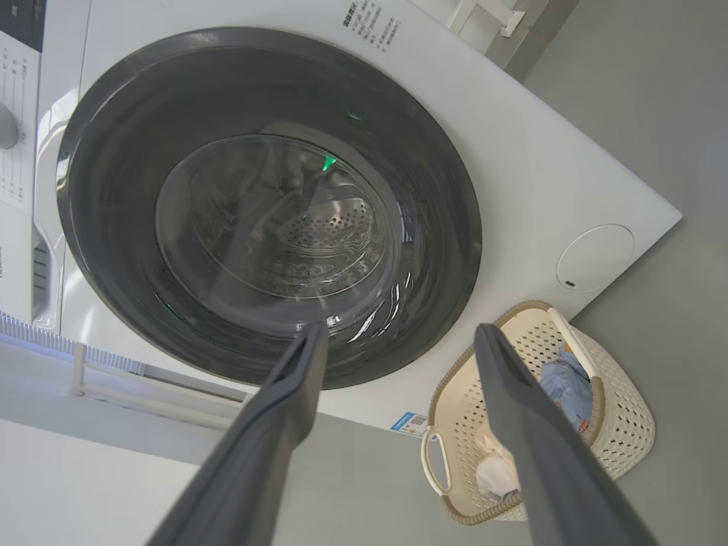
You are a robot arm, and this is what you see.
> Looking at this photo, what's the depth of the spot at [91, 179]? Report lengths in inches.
14.8 in
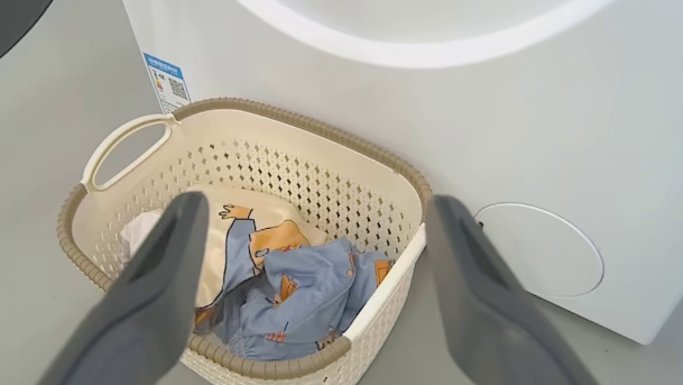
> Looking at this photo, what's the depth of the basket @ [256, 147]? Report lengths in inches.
22.4 in
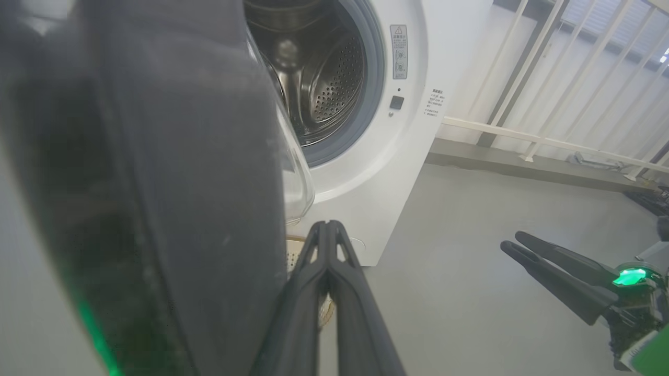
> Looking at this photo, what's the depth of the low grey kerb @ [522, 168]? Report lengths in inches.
53.9 in
